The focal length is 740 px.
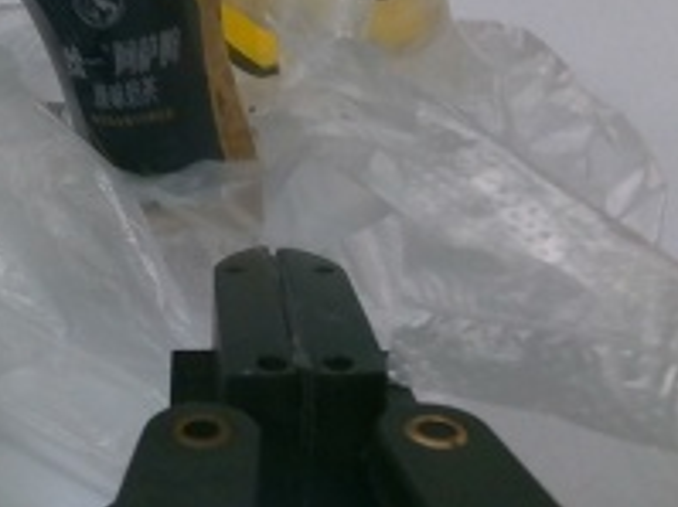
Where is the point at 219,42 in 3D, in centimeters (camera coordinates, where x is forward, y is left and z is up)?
(20.5, 3.4, 5.9)

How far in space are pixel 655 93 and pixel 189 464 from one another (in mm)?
276

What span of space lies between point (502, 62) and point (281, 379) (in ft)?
0.773

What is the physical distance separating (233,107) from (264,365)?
0.149m

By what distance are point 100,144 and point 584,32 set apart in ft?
0.717

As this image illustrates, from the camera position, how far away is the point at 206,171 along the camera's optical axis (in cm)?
22.0

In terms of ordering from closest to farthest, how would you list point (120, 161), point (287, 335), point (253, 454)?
point (253, 454), point (287, 335), point (120, 161)

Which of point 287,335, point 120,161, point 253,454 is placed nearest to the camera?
point 253,454

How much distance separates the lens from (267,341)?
3.45 inches

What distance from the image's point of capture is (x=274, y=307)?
0.313 feet

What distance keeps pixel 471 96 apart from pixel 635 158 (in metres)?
0.057

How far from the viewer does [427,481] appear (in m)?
0.067

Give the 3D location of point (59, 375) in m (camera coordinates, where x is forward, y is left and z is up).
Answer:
(0.208, 0.082, -0.036)

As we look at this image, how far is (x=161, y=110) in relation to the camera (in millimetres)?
202

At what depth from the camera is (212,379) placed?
88 mm

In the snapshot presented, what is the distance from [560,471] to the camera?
0.627 feet

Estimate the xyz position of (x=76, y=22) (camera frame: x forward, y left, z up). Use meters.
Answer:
(0.178, 0.066, 0.058)

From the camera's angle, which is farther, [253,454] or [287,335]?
[287,335]

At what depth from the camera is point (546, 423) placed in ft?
0.656

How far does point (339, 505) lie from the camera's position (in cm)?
8.2

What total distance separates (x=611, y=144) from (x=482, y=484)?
0.737ft
